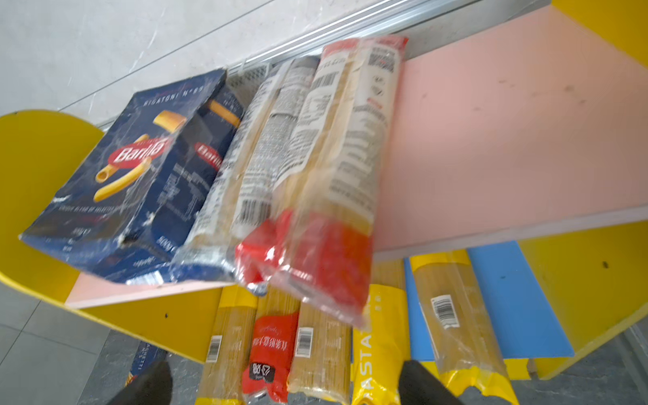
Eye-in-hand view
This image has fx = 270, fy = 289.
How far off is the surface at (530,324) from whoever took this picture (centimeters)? Approx. 36.5 centimeters
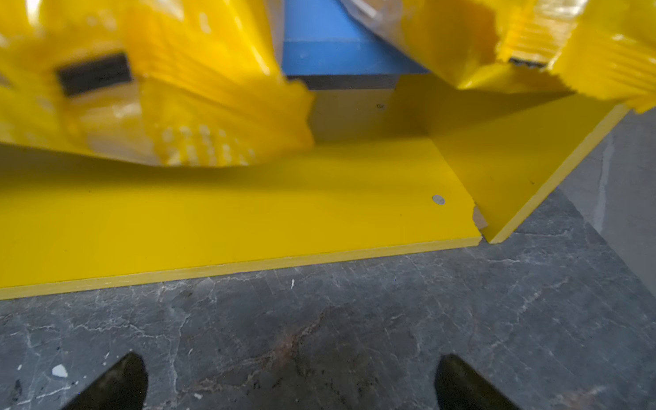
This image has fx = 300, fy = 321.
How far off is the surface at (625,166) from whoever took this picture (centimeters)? Approx. 30.9 centimeters
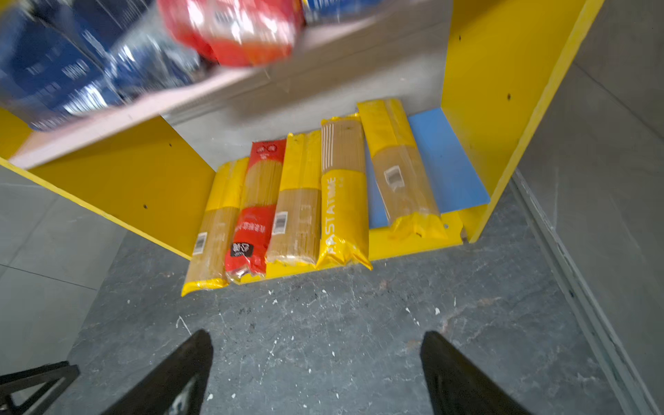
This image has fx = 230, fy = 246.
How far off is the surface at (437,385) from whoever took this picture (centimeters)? Approx. 8.2 centimeters
